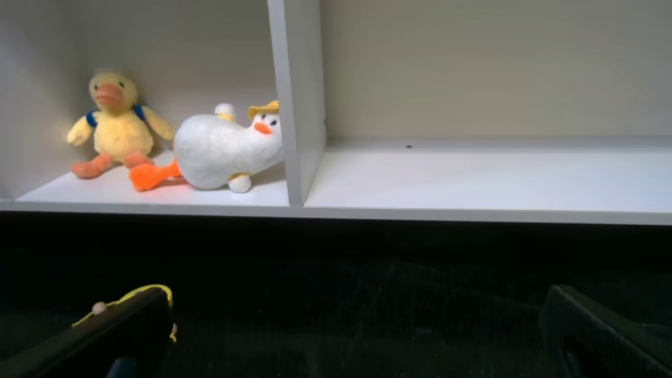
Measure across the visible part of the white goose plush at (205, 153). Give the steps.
Actual size: about 7.4 cm
Edges: (203, 115), (207, 188)
Size in pixels = sqrt((207 - 203)^2 + (188 - 115)^2) = 73 px
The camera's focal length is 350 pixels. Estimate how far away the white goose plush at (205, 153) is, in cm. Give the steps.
Depth = focal length * actual size / size in pixels = 350 * 7.4 / 73 = 35.5 cm
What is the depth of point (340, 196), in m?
0.337
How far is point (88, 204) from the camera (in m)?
0.348
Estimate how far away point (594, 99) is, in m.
0.448
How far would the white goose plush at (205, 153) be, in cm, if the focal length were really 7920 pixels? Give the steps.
Depth = focal length * actual size / size in pixels = 7920 * 7.4 / 73 = 802.8 cm
